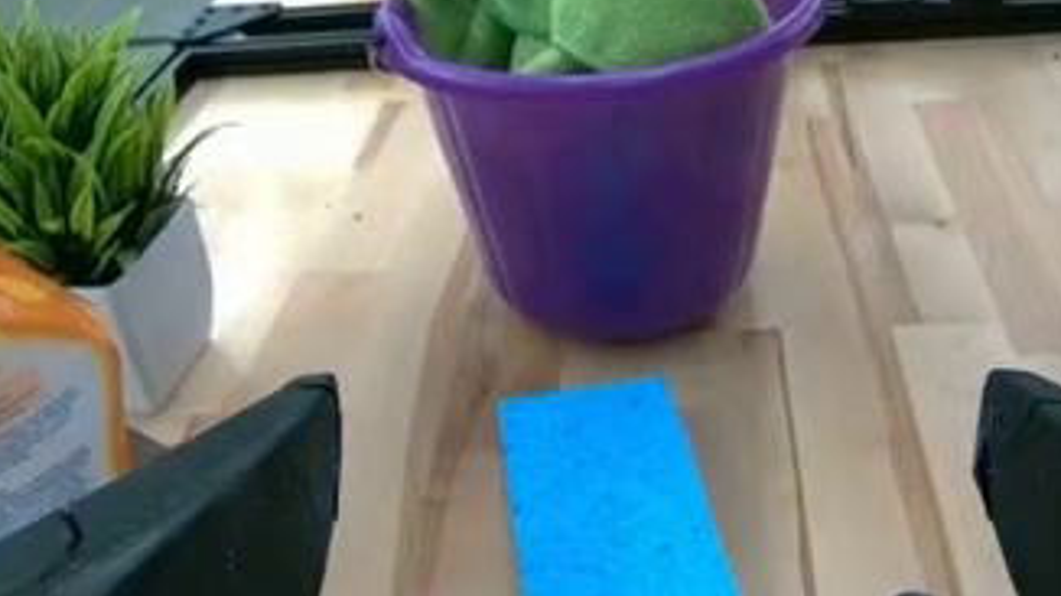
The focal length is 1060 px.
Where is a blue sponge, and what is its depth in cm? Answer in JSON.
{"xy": [620, 552], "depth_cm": 32.0}
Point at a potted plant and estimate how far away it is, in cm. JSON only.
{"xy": [50, 167], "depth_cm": 35.5}
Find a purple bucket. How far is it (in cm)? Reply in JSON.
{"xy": [606, 161], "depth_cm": 35.3}
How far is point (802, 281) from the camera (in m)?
0.451
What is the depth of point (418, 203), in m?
0.538
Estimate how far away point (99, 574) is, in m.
0.065
